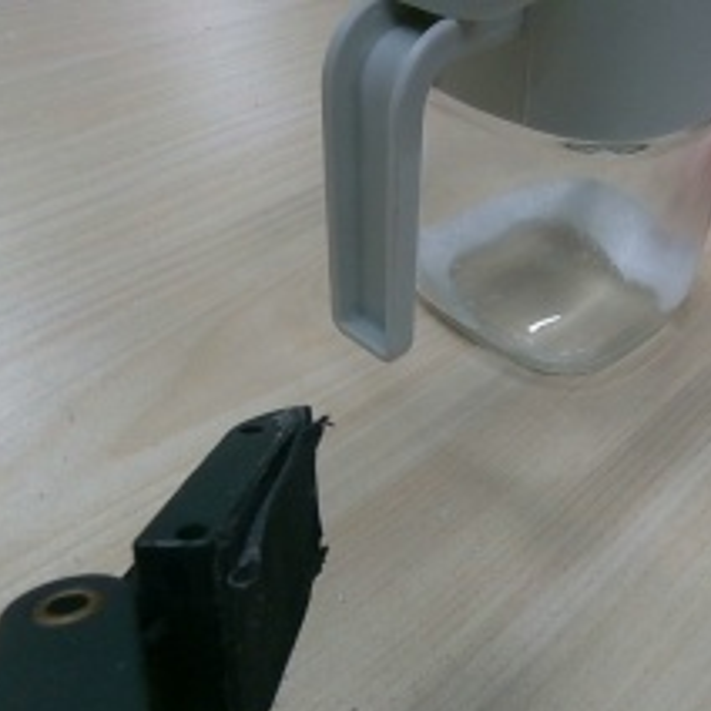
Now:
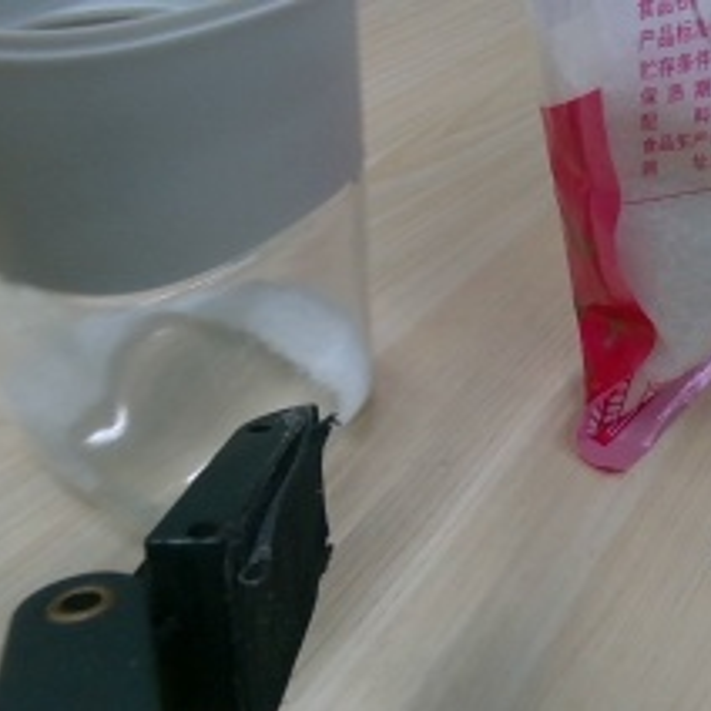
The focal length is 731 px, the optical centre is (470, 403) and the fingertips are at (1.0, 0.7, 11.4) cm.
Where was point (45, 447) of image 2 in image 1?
[432, 289]
